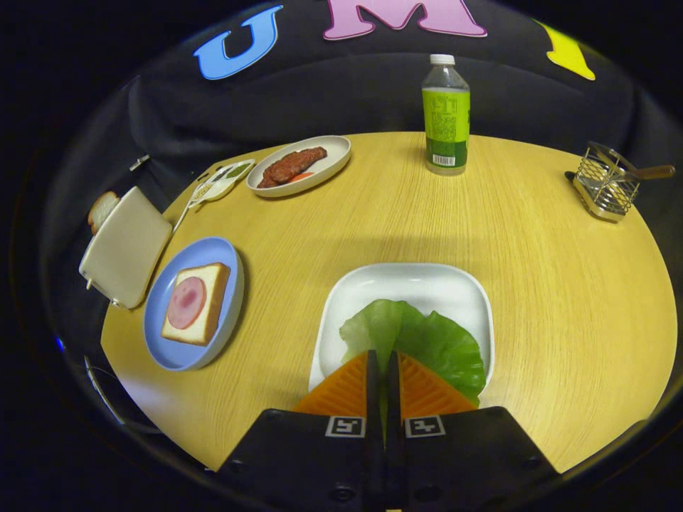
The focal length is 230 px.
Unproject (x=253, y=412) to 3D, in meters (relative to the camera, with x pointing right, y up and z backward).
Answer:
(-0.093, -0.162, -0.159)

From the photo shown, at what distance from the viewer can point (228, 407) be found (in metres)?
0.166

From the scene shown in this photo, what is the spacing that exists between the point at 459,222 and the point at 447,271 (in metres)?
0.080

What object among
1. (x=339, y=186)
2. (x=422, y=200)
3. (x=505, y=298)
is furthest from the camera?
(x=339, y=186)

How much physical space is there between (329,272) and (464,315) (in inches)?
5.50

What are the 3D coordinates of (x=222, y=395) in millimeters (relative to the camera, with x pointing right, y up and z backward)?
(-135, -159, -177)

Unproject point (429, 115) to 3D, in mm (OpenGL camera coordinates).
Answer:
(101, 211, -233)

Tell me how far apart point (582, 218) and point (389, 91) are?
486 millimetres

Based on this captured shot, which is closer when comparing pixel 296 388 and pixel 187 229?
pixel 296 388

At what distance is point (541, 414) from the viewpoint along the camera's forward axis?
0.085 m

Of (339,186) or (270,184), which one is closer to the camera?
(339,186)

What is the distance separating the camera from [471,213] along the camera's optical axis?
239 millimetres

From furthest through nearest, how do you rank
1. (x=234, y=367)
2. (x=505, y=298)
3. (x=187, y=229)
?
(x=187, y=229), (x=234, y=367), (x=505, y=298)

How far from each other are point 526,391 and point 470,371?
0.067 m

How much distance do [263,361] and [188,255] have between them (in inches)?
8.97

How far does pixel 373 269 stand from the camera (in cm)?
21.8

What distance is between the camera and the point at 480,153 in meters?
0.326

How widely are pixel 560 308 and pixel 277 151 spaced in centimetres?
56.9

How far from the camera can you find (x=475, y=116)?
385 mm

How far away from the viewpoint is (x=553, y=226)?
0.192 metres

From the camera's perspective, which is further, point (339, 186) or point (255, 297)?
point (339, 186)

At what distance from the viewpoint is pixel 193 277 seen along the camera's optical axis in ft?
0.860

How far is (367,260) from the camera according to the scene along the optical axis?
236 millimetres
